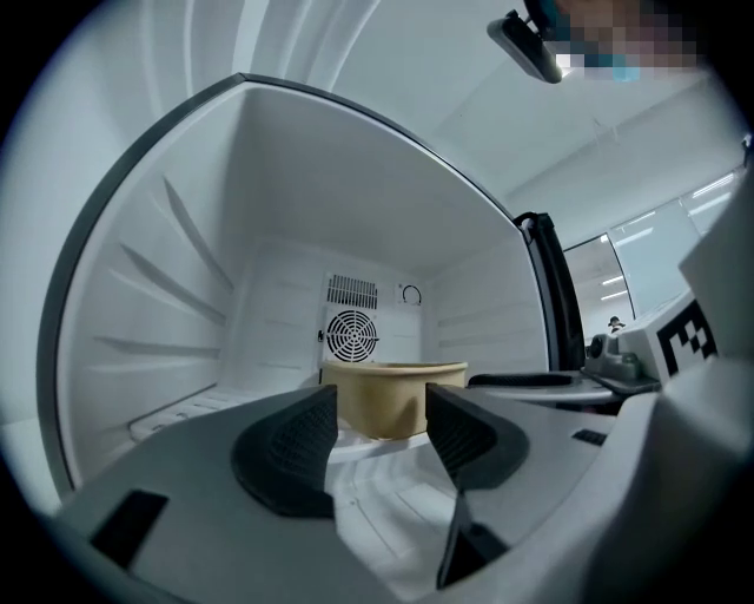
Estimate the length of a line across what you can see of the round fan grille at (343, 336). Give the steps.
True size ~ 8.1 cm
Endpoints: (326, 336), (376, 336)
Size in pixels = 376 - 326 = 50 px
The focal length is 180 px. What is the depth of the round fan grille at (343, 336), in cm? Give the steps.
Distance from the camera = focal length * true size / size in pixels = 180 * 8.1 / 50 = 29.2 cm
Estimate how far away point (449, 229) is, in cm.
23.4
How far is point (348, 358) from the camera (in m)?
0.261
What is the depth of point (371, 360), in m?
0.281
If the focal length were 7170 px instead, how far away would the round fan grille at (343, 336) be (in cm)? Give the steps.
Distance from the camera = focal length * true size / size in pixels = 7170 * 8.1 / 50 = 1161.5 cm
